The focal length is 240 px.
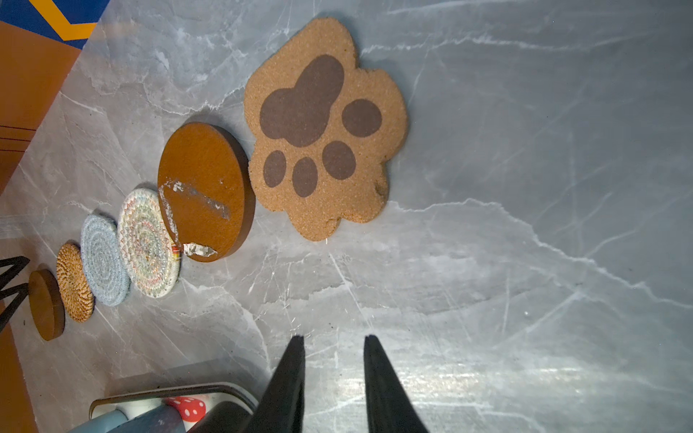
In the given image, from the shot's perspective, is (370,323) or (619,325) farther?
(370,323)

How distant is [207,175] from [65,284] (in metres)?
0.363

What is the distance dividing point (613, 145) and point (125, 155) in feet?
1.268

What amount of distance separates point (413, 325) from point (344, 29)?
168 millimetres

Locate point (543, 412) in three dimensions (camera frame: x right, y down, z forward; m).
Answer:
(0.103, 0.095, 0.122)

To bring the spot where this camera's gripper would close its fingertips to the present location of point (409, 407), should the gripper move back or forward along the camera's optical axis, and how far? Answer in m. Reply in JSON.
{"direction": "back", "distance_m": 0.033}

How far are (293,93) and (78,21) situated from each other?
333 millimetres

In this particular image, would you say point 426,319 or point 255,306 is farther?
point 255,306

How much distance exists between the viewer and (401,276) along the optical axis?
0.146 meters

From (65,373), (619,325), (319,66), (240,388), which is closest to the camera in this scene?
(619,325)

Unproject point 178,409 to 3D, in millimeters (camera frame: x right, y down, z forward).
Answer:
(-171, 200, 260)

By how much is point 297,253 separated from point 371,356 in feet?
0.354

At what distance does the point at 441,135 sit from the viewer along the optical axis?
0.425ft

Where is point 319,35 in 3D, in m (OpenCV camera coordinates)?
(-0.011, -0.099, 0.147)

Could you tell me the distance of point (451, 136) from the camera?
0.128 meters

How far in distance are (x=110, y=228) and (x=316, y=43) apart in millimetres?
307

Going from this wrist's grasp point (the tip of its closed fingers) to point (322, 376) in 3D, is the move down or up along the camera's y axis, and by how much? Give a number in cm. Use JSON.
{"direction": "down", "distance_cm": 6.5}

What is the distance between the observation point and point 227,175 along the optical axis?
185 mm

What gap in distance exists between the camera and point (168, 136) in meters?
0.230

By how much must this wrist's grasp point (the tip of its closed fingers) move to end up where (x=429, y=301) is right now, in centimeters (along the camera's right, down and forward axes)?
(5.4, -0.1, 4.6)

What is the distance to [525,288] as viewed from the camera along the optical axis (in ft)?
0.394

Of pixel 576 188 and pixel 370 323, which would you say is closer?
pixel 576 188

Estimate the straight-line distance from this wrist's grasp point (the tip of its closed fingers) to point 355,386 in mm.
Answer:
98

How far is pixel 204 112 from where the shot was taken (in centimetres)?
20.7

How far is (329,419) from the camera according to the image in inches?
7.06

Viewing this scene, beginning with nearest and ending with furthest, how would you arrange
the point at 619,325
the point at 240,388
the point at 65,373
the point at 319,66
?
the point at 619,325 → the point at 319,66 → the point at 240,388 → the point at 65,373

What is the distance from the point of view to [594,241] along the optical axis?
0.108 meters
